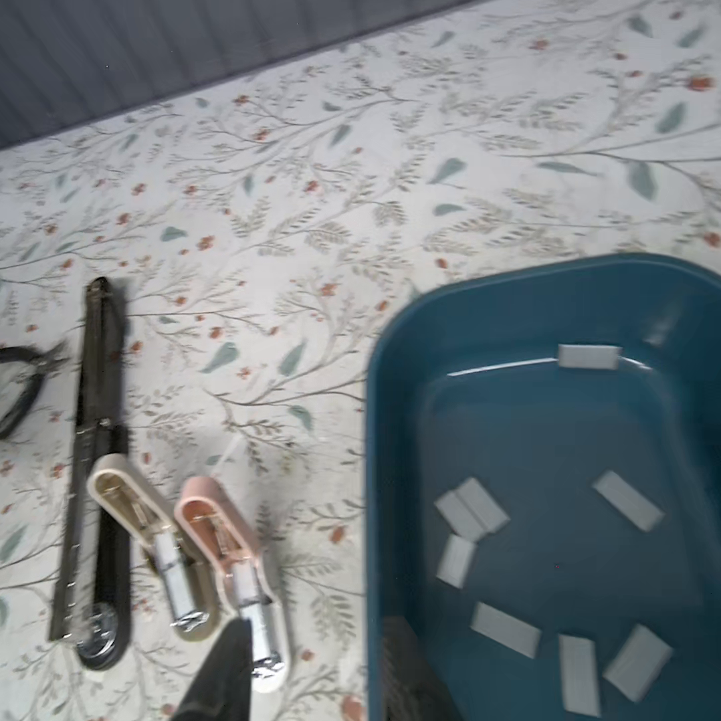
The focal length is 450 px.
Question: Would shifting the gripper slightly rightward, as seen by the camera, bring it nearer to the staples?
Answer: yes

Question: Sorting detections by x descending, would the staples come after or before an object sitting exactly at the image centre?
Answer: before

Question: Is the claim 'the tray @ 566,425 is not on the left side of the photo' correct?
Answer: yes

